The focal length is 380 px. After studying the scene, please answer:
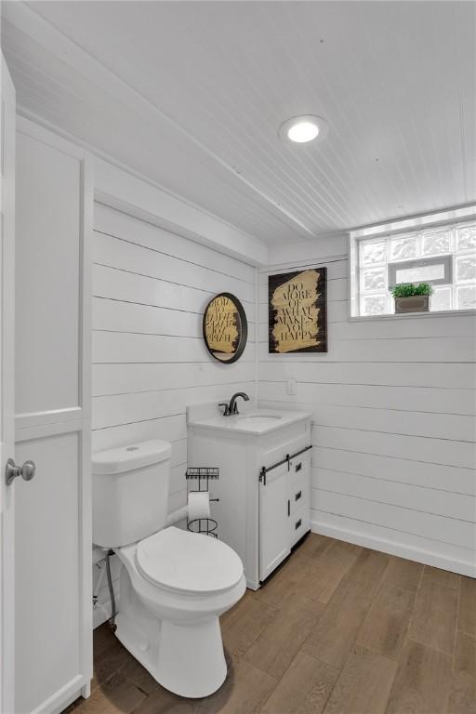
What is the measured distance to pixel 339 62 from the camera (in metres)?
1.16

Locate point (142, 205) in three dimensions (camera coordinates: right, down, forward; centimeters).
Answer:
(-48, -76, 190)

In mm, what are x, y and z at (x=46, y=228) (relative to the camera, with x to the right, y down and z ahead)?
(-637, -428, 1254)

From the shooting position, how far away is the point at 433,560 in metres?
2.32

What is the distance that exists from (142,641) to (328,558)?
126 centimetres

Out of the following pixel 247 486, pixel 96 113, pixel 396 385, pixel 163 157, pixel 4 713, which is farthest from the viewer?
pixel 396 385

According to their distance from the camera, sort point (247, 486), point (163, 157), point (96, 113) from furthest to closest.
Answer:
point (247, 486)
point (163, 157)
point (96, 113)

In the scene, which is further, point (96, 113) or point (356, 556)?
point (356, 556)

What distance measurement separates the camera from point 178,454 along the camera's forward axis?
2.28 metres

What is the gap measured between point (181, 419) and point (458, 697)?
67.9 inches

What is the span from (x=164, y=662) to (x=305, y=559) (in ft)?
3.81

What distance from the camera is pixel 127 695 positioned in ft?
4.69

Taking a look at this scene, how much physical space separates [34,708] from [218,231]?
7.79 ft

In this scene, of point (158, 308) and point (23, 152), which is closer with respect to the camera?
point (23, 152)

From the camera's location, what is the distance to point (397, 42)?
109 centimetres

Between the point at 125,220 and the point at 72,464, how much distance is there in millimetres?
1243

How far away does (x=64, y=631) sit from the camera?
51.9 inches

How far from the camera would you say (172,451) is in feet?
7.31

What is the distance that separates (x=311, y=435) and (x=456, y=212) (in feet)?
5.61

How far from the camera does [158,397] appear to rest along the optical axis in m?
2.14

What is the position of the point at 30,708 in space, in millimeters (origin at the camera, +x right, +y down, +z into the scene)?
(-674, 1142, 1226)

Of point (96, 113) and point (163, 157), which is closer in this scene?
point (96, 113)

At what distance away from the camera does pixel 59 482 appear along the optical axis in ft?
4.28
